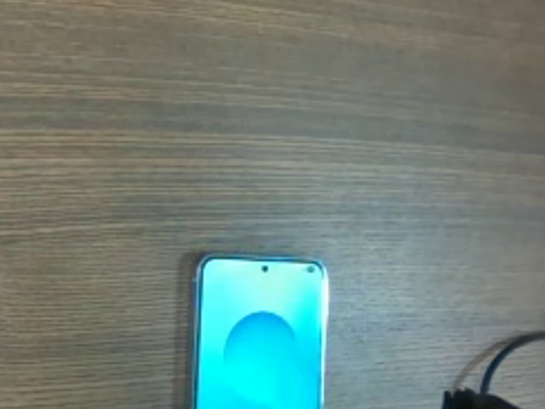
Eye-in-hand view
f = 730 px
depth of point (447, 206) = 43.3cm.
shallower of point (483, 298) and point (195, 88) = Point (195, 88).
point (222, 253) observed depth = 35.3cm.
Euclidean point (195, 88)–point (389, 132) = 11.9cm.
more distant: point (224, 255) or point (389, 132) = Point (389, 132).
